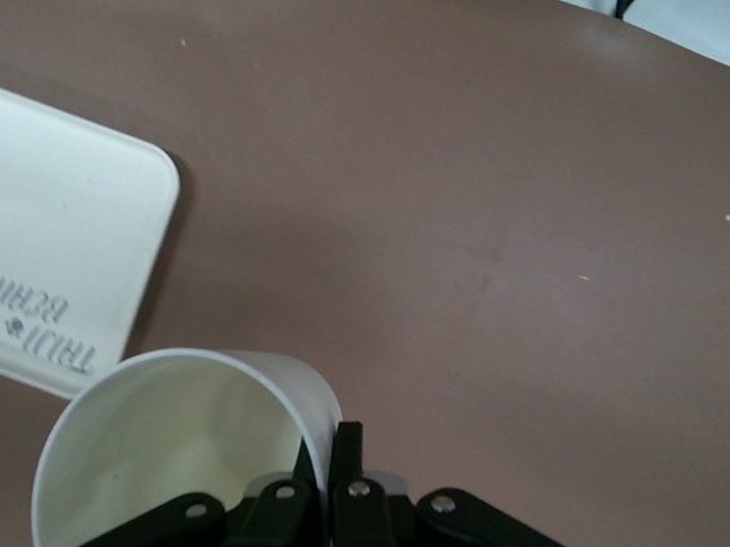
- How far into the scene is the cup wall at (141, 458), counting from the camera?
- around 17.1 centimeters
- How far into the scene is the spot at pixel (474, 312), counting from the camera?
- around 41.8 centimeters
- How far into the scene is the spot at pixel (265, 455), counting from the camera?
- around 20.8 centimeters
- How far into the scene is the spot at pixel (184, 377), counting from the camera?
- around 18.9 centimeters
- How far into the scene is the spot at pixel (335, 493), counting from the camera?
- around 11.7 centimeters
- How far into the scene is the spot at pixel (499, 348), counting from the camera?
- around 41.9 centimeters
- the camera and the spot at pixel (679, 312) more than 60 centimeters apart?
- no
